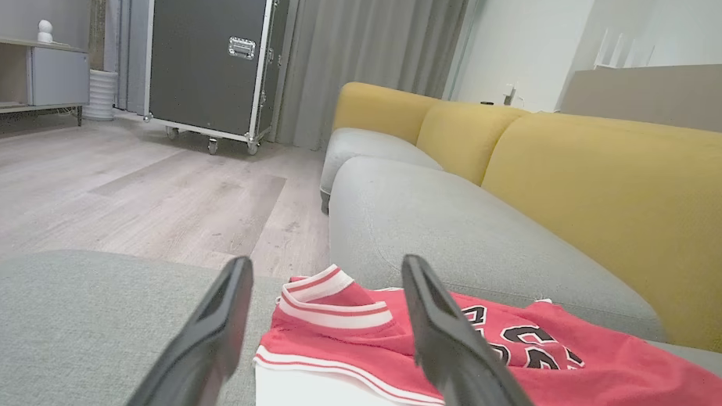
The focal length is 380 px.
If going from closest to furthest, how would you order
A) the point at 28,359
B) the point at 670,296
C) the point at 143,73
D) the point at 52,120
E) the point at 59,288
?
the point at 28,359 → the point at 59,288 → the point at 670,296 → the point at 52,120 → the point at 143,73

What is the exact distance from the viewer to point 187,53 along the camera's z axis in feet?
7.58

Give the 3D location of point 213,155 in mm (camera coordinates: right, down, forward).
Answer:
(-968, -315, 2488)

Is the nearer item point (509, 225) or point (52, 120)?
point (509, 225)

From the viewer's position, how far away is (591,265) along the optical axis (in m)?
0.84

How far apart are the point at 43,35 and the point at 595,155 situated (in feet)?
9.55

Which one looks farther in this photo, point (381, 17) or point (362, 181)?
point (381, 17)

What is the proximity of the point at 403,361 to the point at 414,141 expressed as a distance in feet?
8.62

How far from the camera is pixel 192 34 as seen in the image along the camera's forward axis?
7.514ft

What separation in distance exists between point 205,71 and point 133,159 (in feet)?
2.42

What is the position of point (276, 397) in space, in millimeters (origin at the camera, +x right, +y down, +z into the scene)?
(-54, 125, 232)

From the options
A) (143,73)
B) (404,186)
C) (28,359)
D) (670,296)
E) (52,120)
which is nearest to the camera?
(28,359)

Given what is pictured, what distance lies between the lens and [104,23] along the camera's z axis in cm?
262.8

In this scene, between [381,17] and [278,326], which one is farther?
[381,17]

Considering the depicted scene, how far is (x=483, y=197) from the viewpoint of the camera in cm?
125.8

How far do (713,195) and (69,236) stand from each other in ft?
5.14

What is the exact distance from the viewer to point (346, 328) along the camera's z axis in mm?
295

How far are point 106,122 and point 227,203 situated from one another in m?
1.76

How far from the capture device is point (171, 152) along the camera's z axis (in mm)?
2315

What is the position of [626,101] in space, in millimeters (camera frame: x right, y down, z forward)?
(943, -360, 1464)

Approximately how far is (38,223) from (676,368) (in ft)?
4.88

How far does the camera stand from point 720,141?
31.85 inches

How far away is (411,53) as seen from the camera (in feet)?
11.57
